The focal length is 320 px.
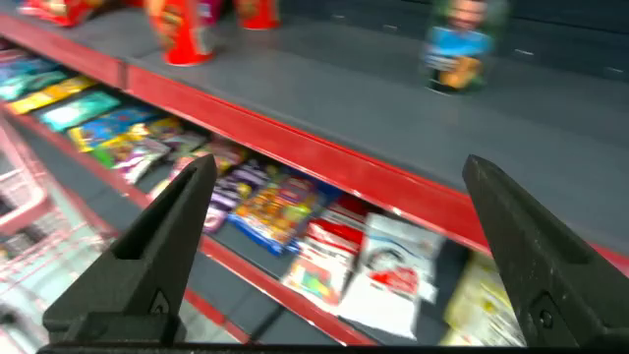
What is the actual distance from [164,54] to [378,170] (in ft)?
1.250

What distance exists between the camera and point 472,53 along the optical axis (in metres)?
0.345

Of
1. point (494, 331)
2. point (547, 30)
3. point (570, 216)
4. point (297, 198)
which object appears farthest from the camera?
point (297, 198)

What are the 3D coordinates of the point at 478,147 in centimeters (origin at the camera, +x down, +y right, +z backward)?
(-2.9, 15.4, -30.8)

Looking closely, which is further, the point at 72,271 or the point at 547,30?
the point at 72,271

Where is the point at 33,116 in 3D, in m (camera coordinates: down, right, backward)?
(-0.218, -0.990, -1.133)

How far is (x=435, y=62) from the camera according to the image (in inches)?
14.64

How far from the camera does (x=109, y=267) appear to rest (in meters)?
0.075

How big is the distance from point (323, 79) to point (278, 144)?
13.2 centimetres

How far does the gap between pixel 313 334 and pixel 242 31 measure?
0.840 metres

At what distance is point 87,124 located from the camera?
1.019 metres

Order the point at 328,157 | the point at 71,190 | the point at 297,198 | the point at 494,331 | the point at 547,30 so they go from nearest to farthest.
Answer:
1. the point at 328,157
2. the point at 547,30
3. the point at 494,331
4. the point at 297,198
5. the point at 71,190

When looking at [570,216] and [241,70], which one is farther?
[241,70]

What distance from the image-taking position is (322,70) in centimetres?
44.8

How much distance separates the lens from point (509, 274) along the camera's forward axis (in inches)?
3.80

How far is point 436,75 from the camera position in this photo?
38.2 centimetres

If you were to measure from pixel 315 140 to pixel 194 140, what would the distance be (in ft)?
2.565

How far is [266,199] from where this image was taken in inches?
30.70

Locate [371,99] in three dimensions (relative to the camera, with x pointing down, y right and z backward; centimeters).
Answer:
(-9.4, 6.6, -38.8)

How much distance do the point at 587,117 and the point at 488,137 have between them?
128mm

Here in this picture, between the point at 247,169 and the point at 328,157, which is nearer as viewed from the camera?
the point at 328,157

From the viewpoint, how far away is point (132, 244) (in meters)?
0.083

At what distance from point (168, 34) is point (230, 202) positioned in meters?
0.455
